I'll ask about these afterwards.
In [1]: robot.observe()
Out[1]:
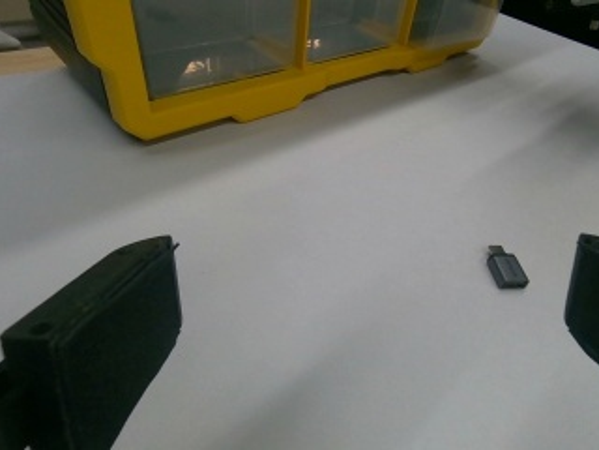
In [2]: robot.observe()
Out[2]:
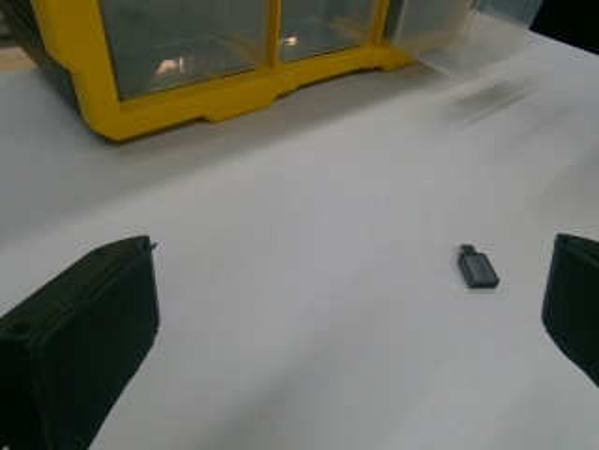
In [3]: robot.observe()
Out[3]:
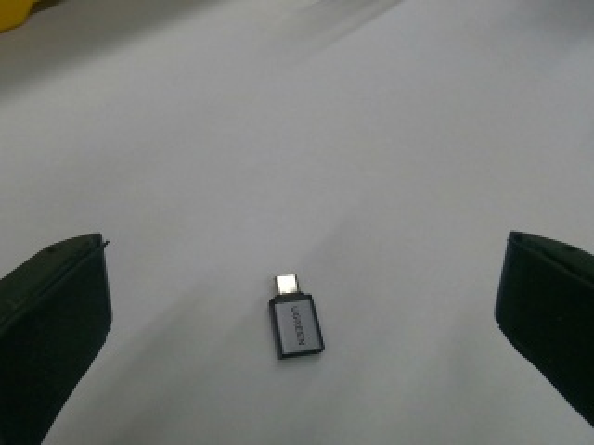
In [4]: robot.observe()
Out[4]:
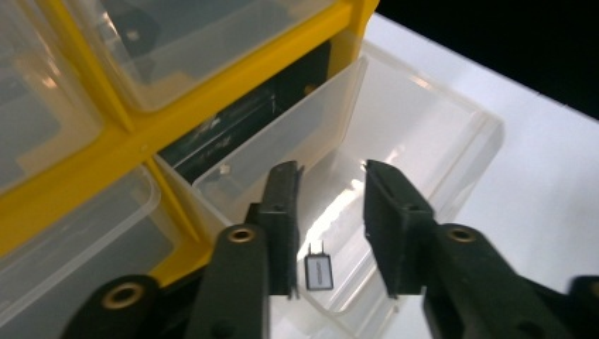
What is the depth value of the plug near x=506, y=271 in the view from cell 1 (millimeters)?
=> About 196 mm.
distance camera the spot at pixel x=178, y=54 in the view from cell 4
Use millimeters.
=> Around 101 mm.
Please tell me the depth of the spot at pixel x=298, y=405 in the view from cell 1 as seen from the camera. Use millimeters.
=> I'd say 149 mm.
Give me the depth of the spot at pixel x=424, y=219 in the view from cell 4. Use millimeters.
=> Roughly 70 mm from the viewpoint.
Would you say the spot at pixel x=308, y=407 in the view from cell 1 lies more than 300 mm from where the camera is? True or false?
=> false
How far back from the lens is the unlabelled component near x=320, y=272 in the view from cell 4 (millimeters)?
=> Somewhere near 166 mm.
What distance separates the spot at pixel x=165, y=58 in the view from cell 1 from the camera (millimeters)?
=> Roughly 242 mm.
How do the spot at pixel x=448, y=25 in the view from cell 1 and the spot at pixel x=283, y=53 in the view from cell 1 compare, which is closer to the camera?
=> Should be the spot at pixel x=283, y=53 in the view from cell 1.
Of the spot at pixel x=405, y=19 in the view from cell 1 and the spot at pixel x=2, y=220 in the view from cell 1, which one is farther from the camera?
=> Farther: the spot at pixel x=405, y=19 in the view from cell 1
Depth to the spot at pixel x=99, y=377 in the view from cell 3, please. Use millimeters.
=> 112 mm, roughly.
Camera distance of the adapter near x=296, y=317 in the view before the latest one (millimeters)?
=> It's about 129 mm away.
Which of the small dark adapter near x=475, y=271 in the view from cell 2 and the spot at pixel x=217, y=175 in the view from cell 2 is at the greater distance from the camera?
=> The spot at pixel x=217, y=175 in the view from cell 2 is more distant.
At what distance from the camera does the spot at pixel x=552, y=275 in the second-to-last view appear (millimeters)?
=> Roughly 80 mm.
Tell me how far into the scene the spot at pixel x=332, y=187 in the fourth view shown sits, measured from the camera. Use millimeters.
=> 232 mm.
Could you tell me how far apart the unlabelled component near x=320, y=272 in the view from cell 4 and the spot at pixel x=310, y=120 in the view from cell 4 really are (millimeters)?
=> 81 mm
